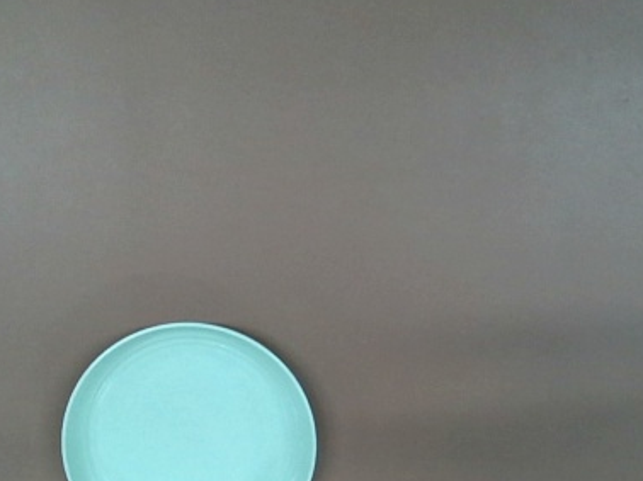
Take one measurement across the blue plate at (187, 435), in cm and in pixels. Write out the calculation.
Physical size ~ 19.8 cm
Edges: (62, 443), (315, 443)
Size in the image = 315 - 62 = 253 px
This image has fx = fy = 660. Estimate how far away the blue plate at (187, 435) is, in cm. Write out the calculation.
Depth = focal length * physical size / size in the image = 660 * 19.8 / 253 = 51.7 cm
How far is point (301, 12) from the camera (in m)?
0.47
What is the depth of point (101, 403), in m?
0.52
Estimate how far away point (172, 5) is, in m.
0.47
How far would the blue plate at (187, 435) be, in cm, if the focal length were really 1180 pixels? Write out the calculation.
Depth = focal length * physical size / size in the image = 1180 * 19.8 / 253 = 92.3 cm
